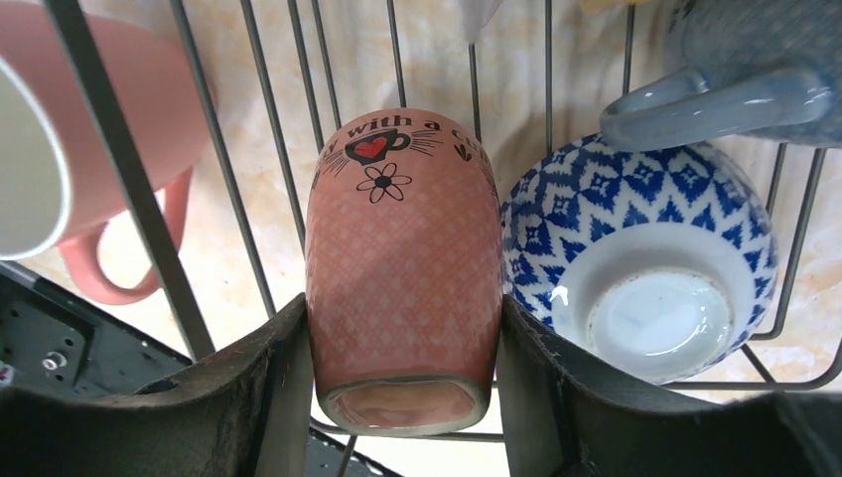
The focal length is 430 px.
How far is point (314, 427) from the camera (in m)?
0.309
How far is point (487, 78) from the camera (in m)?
0.195
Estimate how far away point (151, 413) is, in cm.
4.6
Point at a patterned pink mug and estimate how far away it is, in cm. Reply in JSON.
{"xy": [401, 253], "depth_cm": 11.0}
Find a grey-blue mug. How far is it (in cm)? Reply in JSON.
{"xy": [753, 62], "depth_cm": 10.2}
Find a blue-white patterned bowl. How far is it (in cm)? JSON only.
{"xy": [641, 250], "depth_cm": 14.4}
